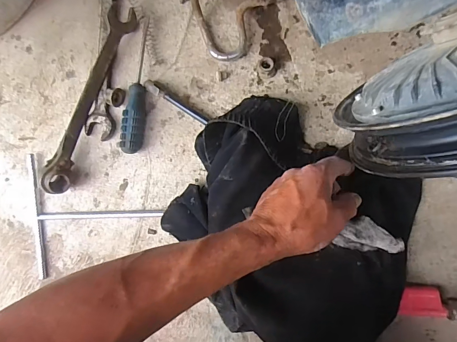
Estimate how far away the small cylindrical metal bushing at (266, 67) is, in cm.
47.4
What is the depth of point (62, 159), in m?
0.48
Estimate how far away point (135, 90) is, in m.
0.48
